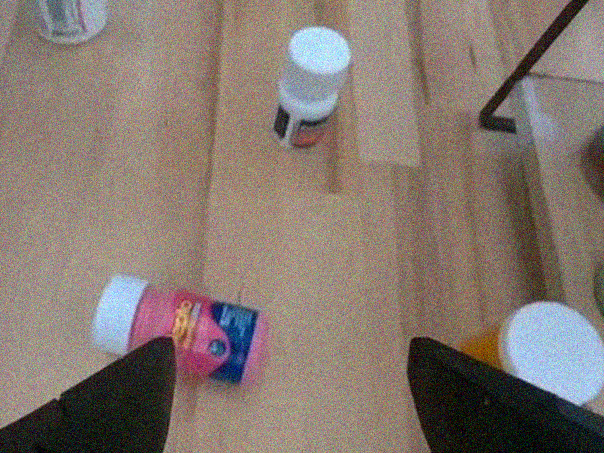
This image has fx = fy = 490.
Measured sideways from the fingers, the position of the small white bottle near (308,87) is 0.02 m to the right.
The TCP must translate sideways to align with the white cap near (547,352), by 0.11 m to the right.
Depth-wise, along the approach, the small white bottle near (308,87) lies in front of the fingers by 0.18 m.
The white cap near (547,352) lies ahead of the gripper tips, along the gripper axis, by 0.08 m.
